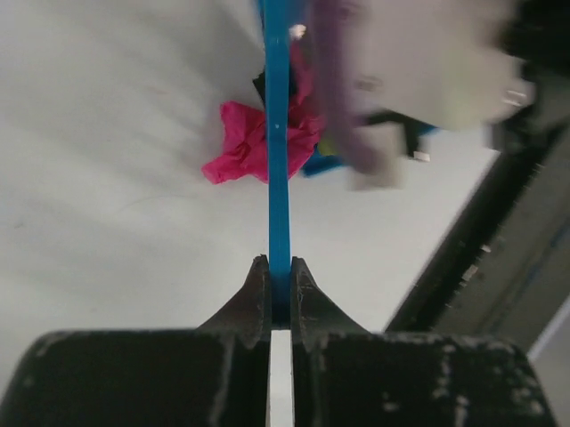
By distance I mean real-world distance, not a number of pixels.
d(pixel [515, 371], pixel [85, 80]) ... 23.3 centimeters
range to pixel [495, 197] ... 28.9 centimeters
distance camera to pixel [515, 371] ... 3.3 centimeters
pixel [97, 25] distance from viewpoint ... 19.0 centimeters
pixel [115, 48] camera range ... 19.5 centimeters
